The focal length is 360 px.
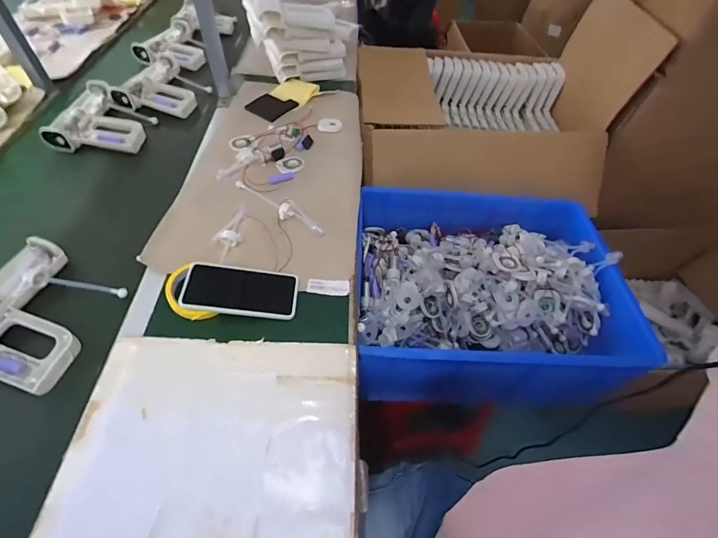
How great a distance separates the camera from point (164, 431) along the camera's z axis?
17.35 inches

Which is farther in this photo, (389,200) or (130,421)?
(389,200)

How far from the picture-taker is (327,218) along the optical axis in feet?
2.20

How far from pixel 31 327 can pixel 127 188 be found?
12.74 inches

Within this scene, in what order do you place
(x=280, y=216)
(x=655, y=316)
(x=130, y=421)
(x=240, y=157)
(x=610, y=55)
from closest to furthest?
(x=130, y=421) → (x=280, y=216) → (x=240, y=157) → (x=610, y=55) → (x=655, y=316)

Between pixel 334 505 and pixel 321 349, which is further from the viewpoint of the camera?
pixel 321 349

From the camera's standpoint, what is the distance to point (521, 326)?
2.361 ft

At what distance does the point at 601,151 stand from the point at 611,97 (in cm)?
18.2

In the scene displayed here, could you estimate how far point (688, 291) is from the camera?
1.19 meters

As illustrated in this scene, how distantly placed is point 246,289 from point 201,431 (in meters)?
0.21

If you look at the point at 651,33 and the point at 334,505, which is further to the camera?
the point at 651,33

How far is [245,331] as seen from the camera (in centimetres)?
52.7

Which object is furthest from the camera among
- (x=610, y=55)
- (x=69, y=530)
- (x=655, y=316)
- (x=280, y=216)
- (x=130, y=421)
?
(x=655, y=316)

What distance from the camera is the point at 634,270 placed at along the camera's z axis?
133.3 centimetres

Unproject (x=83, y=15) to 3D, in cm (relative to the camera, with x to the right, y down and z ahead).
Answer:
(-86.3, -79.5, 111.6)

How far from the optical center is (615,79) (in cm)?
93.8

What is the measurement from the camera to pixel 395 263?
707 millimetres

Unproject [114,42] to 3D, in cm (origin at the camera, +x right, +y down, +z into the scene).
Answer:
(-72.7, -67.6, 105.8)

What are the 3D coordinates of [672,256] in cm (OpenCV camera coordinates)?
(100.7, -3.9, 114.2)

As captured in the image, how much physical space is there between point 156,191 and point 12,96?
17.51 inches

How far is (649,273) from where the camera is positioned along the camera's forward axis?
1286 millimetres

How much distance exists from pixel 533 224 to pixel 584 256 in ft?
0.41

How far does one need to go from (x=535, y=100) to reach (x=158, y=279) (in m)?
1.28
